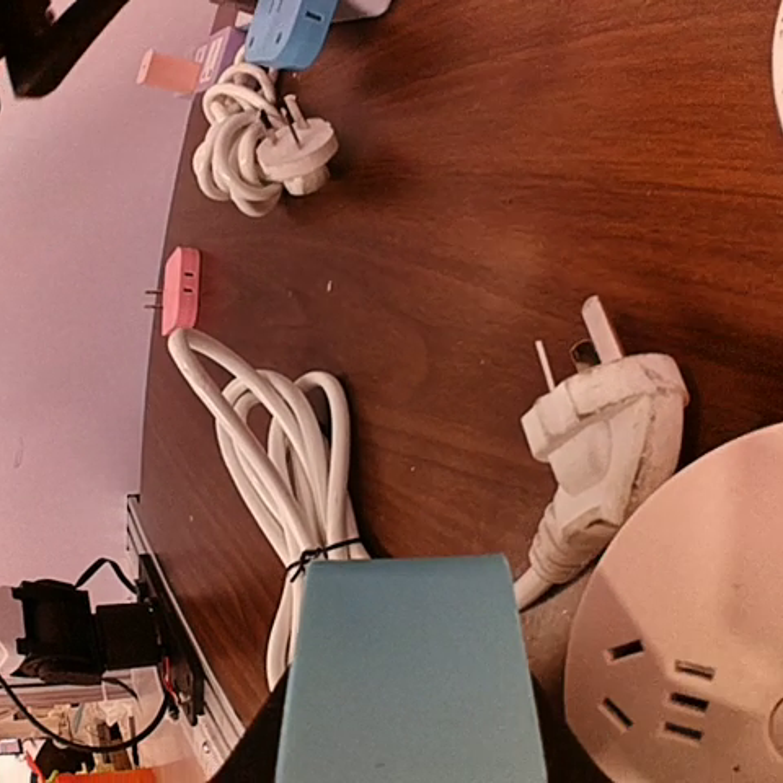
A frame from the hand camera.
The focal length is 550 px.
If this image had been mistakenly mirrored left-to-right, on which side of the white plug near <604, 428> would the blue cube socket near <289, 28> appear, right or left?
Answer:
Right
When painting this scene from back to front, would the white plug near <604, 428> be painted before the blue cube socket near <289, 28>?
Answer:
No
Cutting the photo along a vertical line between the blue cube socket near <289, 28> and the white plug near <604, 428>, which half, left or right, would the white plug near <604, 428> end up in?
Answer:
Right
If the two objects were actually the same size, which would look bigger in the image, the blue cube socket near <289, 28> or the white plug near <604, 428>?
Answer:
The white plug
